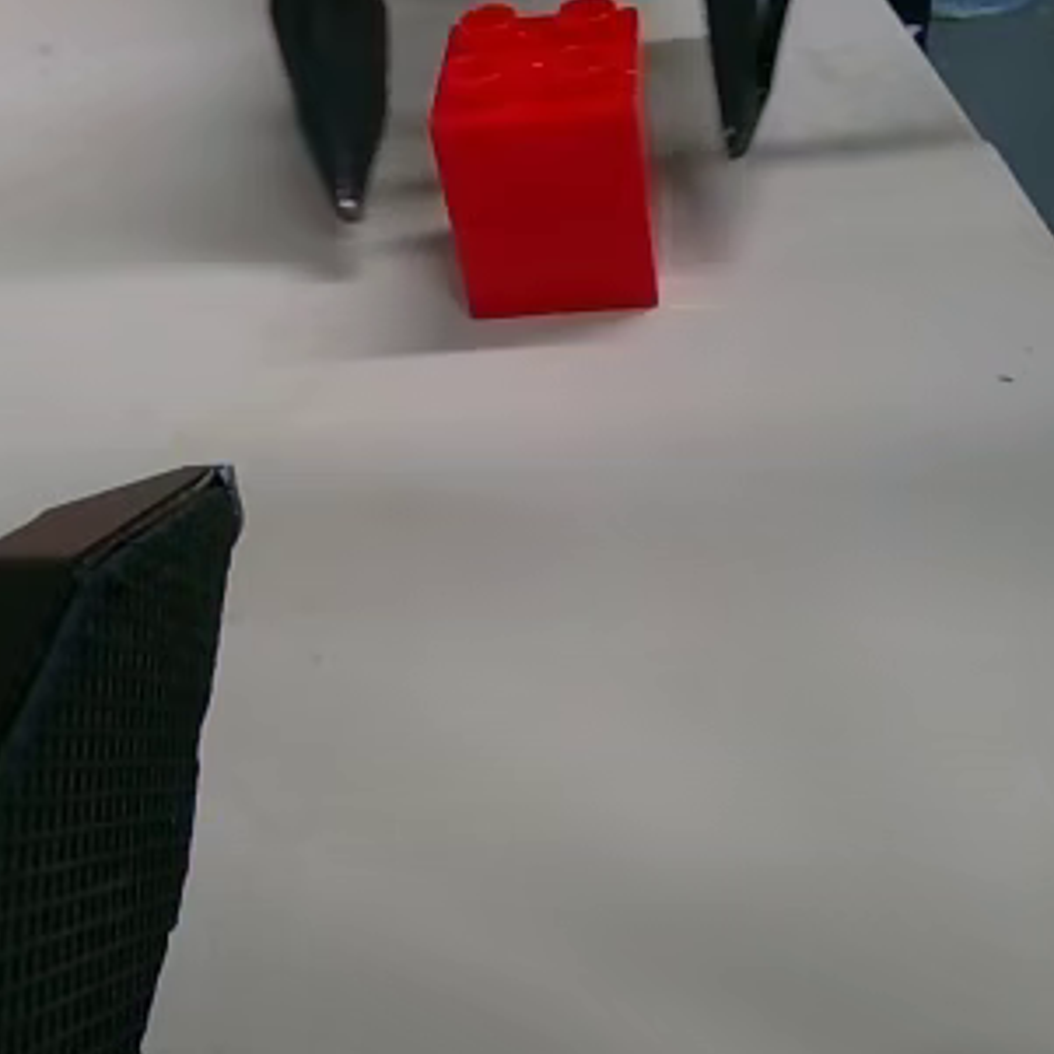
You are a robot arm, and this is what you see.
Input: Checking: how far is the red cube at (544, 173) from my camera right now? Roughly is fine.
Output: Depth: 8 inches.
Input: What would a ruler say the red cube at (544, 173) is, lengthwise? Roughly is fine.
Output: 2 inches, roughly.
